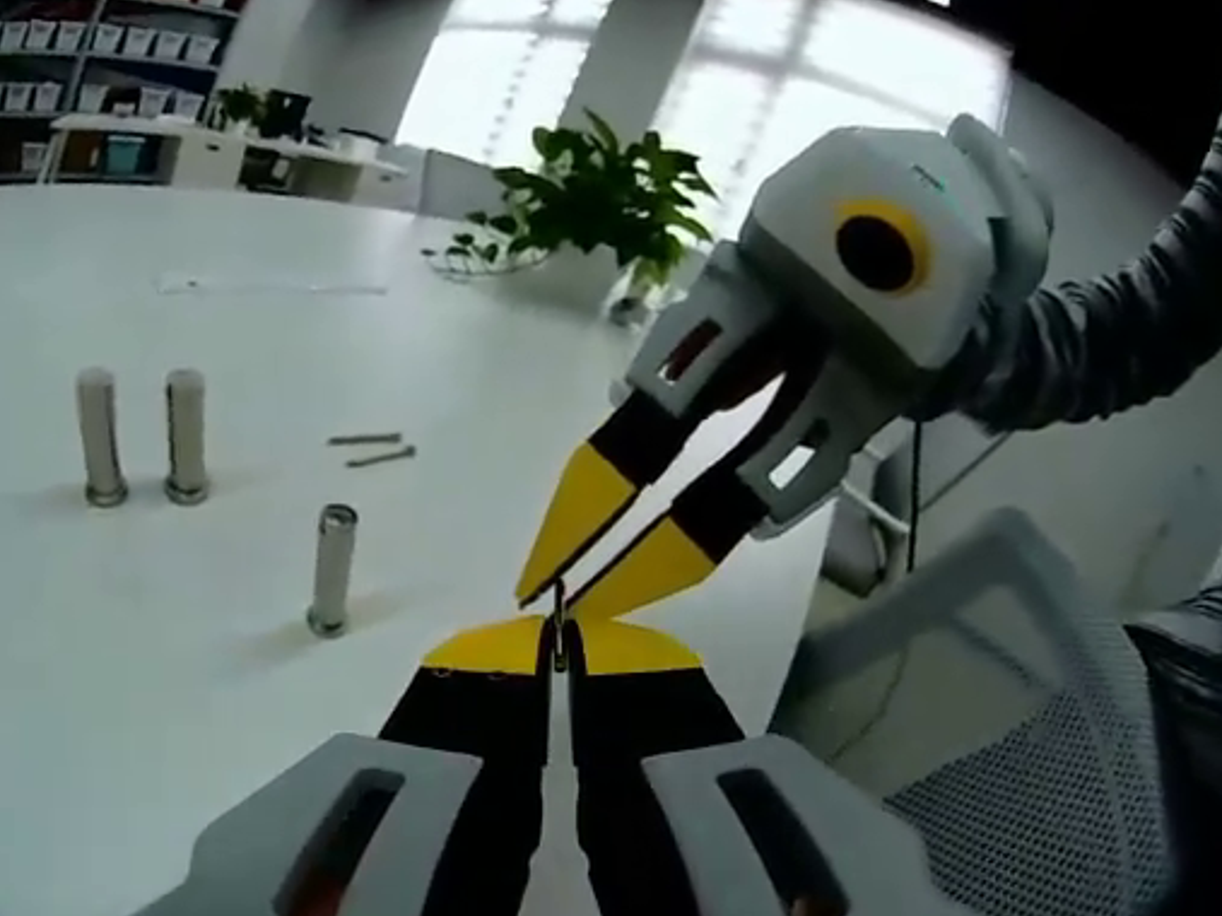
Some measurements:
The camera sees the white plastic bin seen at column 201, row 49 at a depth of 3.01 m.
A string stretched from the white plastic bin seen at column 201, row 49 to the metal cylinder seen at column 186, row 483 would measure 5.19 m.
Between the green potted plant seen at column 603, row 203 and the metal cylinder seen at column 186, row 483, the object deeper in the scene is the green potted plant.
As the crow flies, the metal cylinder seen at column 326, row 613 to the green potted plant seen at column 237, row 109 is 3.41 m.
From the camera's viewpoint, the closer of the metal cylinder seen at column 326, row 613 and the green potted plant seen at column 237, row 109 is the metal cylinder.
